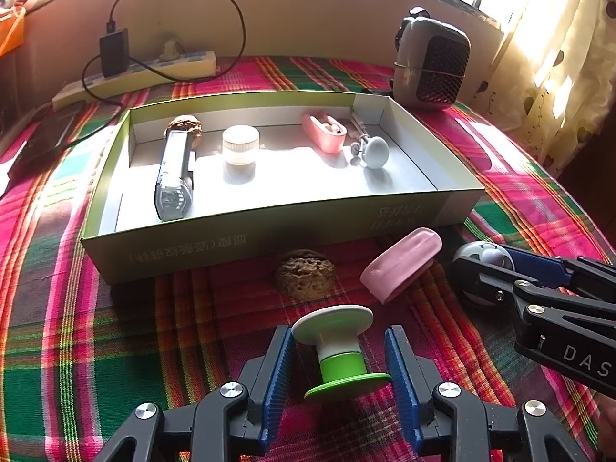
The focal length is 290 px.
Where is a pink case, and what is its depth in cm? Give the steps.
Pixel: (395, 269)
Edges: (390, 248), (417, 277)
Apparent size = sqrt((417 - 390)**2 + (277 - 248)**2) = 40 px
Physical size ~ 2.0 cm
Distance = focal length * physical size / apparent size = 290 * 2.0 / 40 = 14.5 cm
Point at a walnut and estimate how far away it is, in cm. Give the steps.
Pixel: (305, 276)
Edges: (280, 264), (332, 287)
Apparent size = sqrt((332 - 280)**2 + (287 - 264)**2) = 57 px
Physical size ~ 2.6 cm
Distance = focal length * physical size / apparent size = 290 * 2.6 / 57 = 13.2 cm
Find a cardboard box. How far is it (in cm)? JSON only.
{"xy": [424, 192], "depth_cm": 16.2}
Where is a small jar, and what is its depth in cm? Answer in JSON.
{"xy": [241, 138], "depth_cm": 18.7}
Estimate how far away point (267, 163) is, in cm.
20.5
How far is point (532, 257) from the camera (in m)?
0.157
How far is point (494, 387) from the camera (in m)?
0.131
